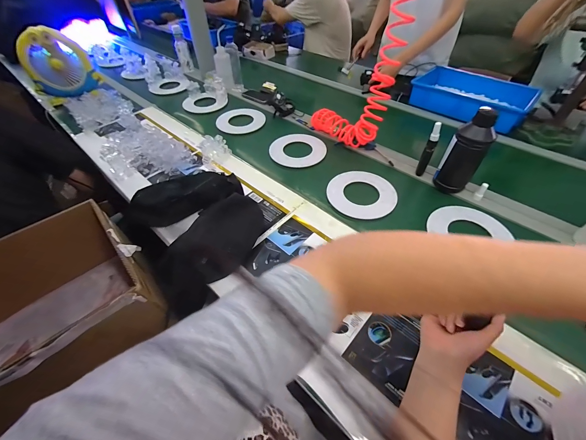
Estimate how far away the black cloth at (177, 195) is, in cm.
71.8
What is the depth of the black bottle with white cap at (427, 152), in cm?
73.7
